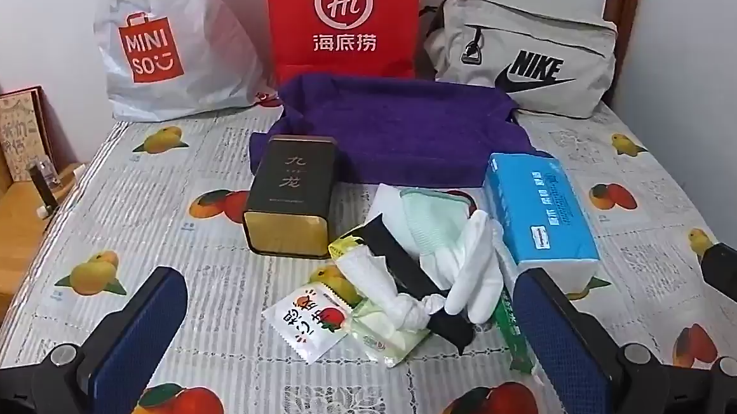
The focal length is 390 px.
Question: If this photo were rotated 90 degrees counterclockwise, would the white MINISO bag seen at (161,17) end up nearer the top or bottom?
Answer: bottom

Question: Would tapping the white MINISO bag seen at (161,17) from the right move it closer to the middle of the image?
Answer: no

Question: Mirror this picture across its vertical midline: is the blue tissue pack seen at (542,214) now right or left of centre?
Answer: left

